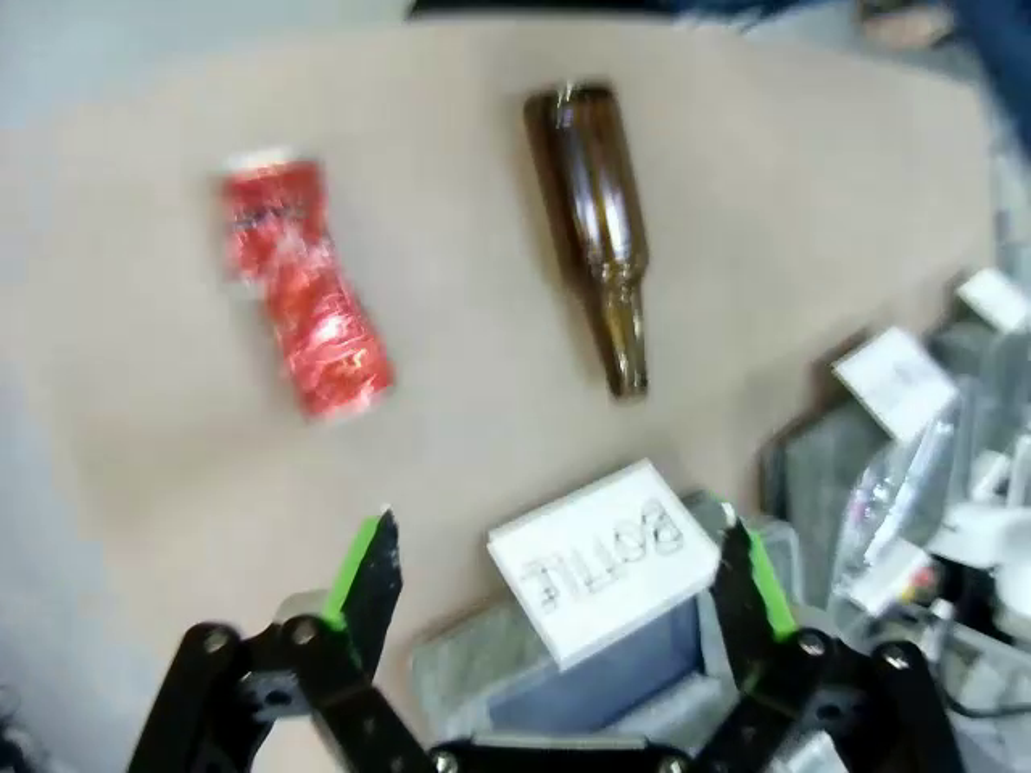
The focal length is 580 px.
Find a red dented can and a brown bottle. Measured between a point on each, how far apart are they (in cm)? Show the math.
Red dented can: at (274, 194), depth ≈ 23.2 cm
Brown bottle: at (574, 121), depth ≈ 28.6 cm
Gap across the image ≈ 14.8 cm
Depth gap = 28.6 - 23.2 = 5.4 cm
Distance = sqrt(gap across the image^2 + depth gap^2) = sqrt(14.8^2 + 5.4^2) = 15.8 cm
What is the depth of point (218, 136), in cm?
25.0
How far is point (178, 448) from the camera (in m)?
0.275
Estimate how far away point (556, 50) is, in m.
0.322
